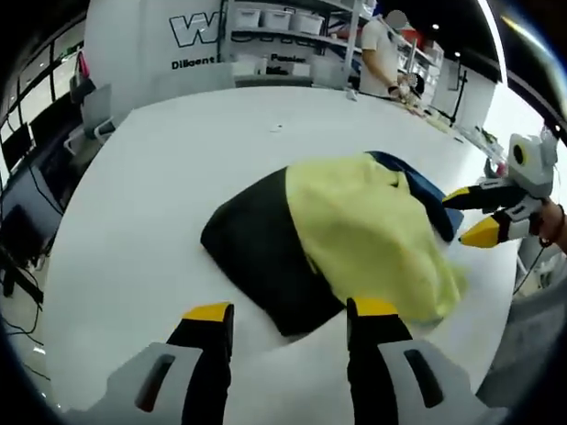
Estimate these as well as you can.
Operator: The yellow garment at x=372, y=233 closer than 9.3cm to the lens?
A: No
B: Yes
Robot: A
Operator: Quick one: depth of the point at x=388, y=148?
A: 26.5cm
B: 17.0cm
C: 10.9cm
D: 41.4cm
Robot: D
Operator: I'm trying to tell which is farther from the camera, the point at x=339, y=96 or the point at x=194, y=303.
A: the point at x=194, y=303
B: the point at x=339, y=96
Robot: B
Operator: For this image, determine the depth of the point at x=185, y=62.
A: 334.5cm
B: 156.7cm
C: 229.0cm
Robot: B
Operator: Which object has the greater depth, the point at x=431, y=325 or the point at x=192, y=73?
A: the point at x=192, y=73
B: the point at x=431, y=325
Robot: A
